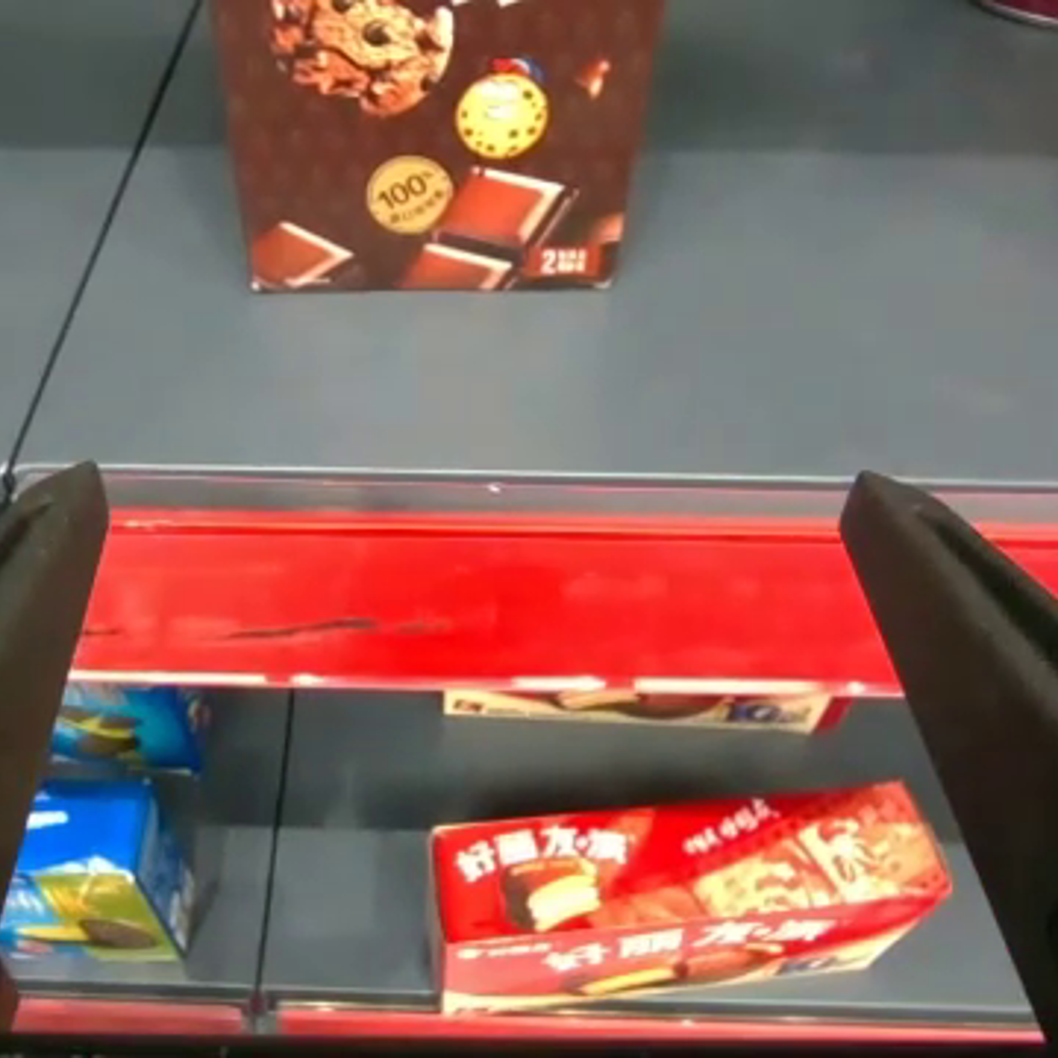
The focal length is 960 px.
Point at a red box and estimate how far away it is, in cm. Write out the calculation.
Pixel: (683, 880)
Edges: (439, 921), (948, 870)
Span in the image = √((948 - 439)² + (921 - 870)²) = 512 px
Real span ≈ 25.0 cm
Depth = focal length × real span / span in the image = 960 × 25.0 / 512 = 46.9 cm
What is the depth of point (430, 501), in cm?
27.0
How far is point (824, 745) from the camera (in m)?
0.592
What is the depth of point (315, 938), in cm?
55.3
